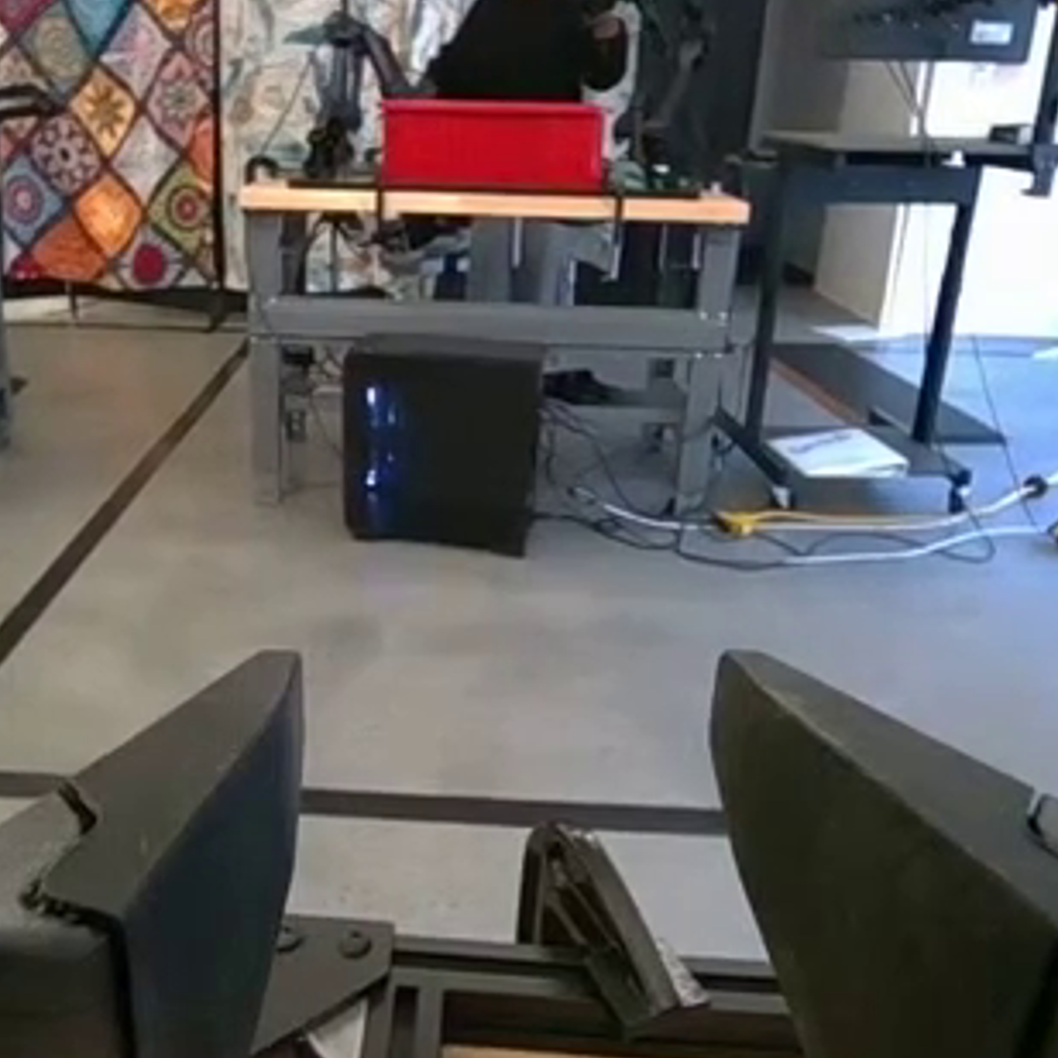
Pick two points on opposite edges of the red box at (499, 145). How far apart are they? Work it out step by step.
True span ≈ 52.4 cm
Opposite edges: (386, 143), (602, 148)
Span in the image = √((602 - 386)² + (148 - 143)²) = 216 px
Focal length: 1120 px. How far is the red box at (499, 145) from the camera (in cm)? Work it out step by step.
Depth = focal length · true span / span in the image = 1120 · 52.4 / 216 = 271.7 cm
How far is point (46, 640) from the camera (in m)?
2.266
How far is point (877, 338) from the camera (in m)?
4.827
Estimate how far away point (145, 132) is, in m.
5.054
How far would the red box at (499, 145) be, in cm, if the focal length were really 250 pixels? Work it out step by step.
Depth = focal length · true span / span in the image = 250 · 52.4 / 216 = 60.6 cm
